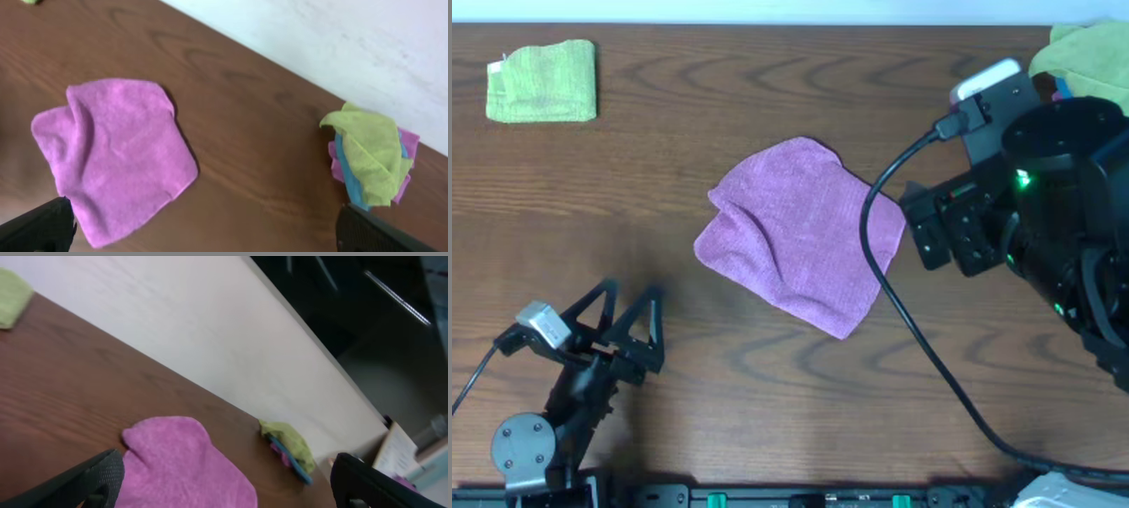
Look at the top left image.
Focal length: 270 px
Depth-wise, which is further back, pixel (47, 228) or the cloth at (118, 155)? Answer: the cloth at (118, 155)
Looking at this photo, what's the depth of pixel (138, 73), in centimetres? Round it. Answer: 58 centimetres
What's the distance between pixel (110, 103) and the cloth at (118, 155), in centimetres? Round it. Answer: 11 centimetres
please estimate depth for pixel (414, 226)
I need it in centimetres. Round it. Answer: 65 centimetres
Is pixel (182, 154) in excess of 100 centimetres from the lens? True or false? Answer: false
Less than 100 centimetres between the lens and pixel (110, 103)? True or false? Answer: true
